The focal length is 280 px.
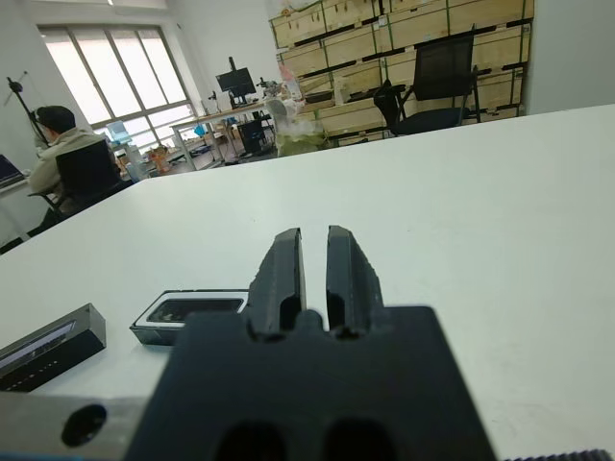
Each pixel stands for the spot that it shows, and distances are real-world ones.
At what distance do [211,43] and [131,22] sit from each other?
1103 mm

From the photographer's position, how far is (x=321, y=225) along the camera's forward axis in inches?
14.66

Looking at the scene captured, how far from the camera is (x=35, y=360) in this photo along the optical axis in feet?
0.76

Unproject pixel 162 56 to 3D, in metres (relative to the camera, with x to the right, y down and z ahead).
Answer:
(-2.442, -3.006, 4.454)

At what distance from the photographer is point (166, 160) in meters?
3.96

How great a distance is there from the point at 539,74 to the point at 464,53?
597 mm

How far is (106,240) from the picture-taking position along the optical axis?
520mm

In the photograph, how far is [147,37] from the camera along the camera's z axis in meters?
4.23

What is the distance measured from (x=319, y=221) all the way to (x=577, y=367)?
0.29 meters

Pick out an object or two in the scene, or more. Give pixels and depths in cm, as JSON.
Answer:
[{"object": "seated person", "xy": [46, 167], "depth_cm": 172.6}]

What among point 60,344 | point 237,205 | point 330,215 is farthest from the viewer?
point 237,205

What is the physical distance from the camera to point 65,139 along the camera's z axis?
1.85m

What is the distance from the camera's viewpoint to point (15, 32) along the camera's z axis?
102.11 inches

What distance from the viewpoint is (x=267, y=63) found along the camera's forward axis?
3.77m

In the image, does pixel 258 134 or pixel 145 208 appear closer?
pixel 145 208

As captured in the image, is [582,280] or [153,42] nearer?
[582,280]

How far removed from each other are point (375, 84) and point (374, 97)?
0.50 m

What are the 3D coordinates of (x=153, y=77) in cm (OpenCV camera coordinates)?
(-251.3, -259.0, 432.6)
